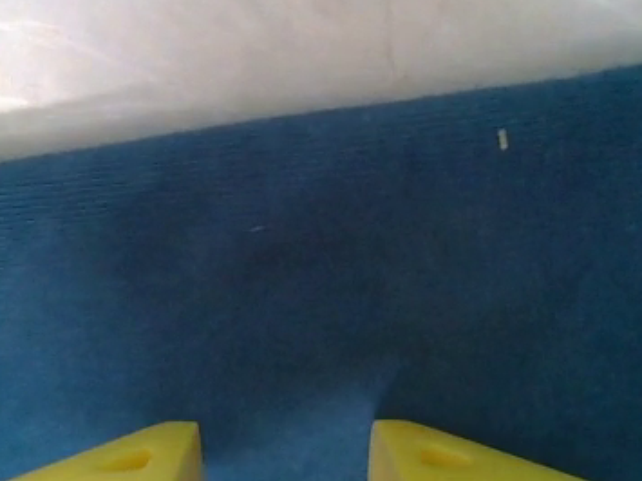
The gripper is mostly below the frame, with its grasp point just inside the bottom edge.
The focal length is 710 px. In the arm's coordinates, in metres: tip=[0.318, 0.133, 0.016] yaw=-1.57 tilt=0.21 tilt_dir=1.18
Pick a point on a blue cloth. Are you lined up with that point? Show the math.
Blue cloth: at (615, 297)
Where the gripper would land: (286, 446)
Gap right in the image ~ 0.037 m
Gap up in the image ~ 0.026 m
Image right, in the arm's axes = (cos(yaw), sin(yaw)) = (cos(-1.57), sin(-1.57)) = (0.001, -1.000)
Image up, in the arm's axes = (-sin(yaw), cos(yaw)) = (1.000, 0.001)
Move = gap right * image right + gap up * image up = 0.037 * (0.001, -1.000) + 0.026 * (1.000, 0.001) = (0.026, -0.037) m
Target = tip + move = (0.318, 0.133) + (0.026, -0.037) = (0.344, 0.096) m
Length of the move = sqrt(0.026**2 + (-0.037)**2) = 0.045 m
Lined up (within 0.02 m)? 0.045 >= 0.02, so no
